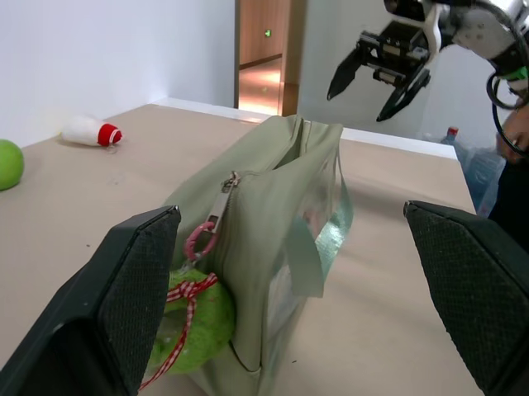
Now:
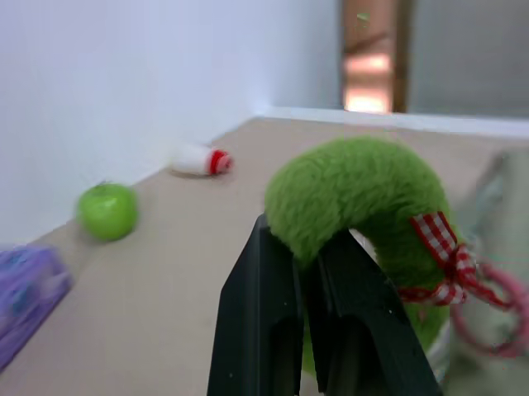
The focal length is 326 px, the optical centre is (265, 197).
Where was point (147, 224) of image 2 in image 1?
[33, 180]
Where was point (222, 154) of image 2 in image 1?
[113, 129]
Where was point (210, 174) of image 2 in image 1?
[100, 145]
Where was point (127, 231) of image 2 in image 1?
[12, 184]
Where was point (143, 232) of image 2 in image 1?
[29, 186]
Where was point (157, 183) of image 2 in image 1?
[45, 149]
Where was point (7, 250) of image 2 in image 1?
out of view
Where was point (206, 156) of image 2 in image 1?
[97, 128]
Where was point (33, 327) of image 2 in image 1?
out of view
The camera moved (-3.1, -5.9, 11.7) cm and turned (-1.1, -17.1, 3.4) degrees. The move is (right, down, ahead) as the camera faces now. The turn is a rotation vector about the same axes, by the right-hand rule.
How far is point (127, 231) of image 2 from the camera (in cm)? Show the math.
Match in image 1: (12, 184)
Lens distortion: too large to triangulate
Estimated depth ~ 44.0 cm
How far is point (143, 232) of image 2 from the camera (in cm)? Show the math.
Match in image 1: (29, 186)
Lens distortion: too large to triangulate
Estimated depth ~ 44.6 cm
